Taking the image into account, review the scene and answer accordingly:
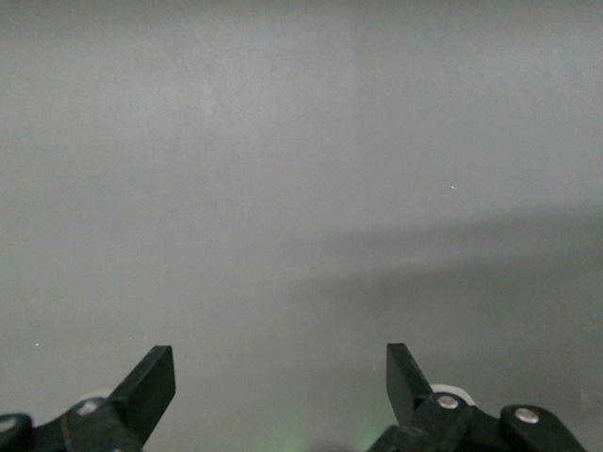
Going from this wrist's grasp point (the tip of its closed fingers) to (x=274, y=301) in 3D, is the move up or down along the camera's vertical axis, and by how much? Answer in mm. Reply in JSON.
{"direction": "down", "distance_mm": 55}

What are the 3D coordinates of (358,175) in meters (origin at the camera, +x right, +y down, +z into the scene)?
(0.081, -0.082, 0.550)

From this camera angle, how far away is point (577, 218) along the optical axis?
0.561m

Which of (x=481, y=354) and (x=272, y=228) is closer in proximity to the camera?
(x=272, y=228)

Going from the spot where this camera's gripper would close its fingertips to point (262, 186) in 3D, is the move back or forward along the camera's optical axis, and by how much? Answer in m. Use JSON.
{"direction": "forward", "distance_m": 0.390}

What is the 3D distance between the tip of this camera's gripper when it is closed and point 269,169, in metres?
0.416

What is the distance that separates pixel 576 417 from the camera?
25.11 inches

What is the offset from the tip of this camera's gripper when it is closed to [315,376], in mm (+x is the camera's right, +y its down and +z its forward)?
(29, 188, 460)

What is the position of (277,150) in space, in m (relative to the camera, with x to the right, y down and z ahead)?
(-0.040, -0.119, 0.543)

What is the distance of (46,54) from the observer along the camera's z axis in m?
0.516

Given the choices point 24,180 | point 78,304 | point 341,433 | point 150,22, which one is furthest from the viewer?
point 341,433

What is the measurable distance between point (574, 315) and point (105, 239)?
770 millimetres

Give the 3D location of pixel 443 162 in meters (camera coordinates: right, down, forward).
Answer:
(0.207, -0.101, 0.544)

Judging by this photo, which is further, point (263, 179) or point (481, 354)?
point (481, 354)

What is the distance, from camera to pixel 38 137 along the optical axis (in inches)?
21.30

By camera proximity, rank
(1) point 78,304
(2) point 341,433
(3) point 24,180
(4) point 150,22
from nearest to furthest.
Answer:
(4) point 150,22 → (3) point 24,180 → (1) point 78,304 → (2) point 341,433

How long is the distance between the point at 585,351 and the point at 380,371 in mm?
347

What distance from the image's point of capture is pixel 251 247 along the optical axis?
0.575 m

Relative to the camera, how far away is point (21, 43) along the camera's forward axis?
1.683 feet

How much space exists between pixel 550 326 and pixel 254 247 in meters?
0.505

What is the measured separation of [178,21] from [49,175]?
0.303 meters

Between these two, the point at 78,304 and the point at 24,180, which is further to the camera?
the point at 78,304

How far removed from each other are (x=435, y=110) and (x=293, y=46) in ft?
0.733

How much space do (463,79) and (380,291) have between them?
0.339 m

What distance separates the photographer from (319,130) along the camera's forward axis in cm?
53.6

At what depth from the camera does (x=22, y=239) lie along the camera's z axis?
0.576 m

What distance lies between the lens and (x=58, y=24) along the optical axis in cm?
50.7
